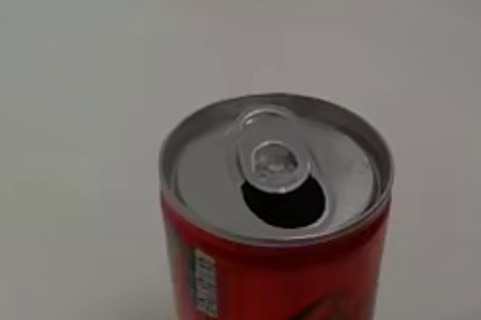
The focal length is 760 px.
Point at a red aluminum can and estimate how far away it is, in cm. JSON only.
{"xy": [278, 295], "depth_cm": 16.0}
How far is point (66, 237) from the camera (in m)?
0.29
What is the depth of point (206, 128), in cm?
17.9
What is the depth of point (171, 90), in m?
0.38
